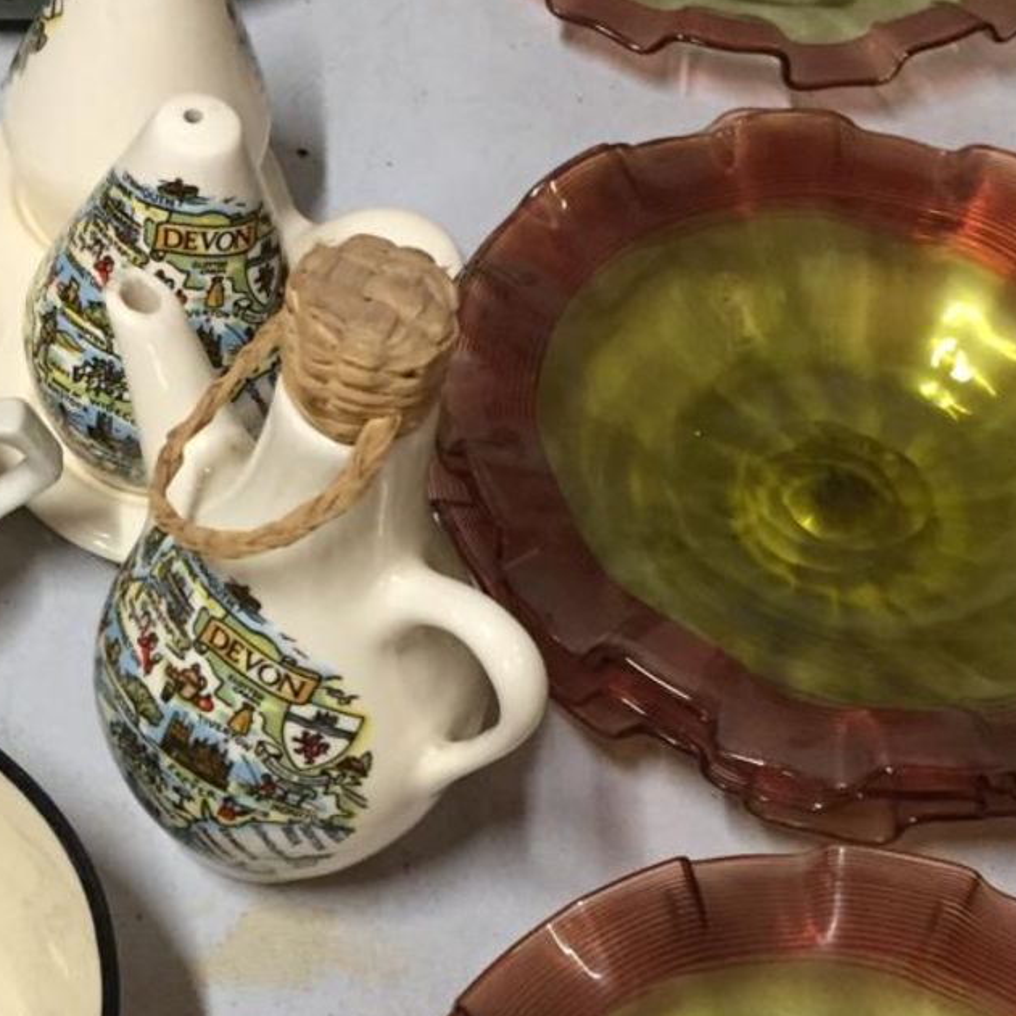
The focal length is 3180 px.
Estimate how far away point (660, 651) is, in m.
0.61
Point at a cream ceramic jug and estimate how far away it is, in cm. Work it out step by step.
Pixel: (301, 577)
Endpoints: (301, 261), (301, 879)
Apparent span = 879 - 261 = 618 px
Actual span ≈ 10.7 cm
Distance from the camera = focal length × actual span / apparent span = 3180 × 10.7 / 618 = 55.1 cm
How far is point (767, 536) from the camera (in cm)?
65.2
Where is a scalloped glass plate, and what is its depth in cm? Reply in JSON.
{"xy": [867, 472], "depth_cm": 66.5}
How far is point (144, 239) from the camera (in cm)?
58.4
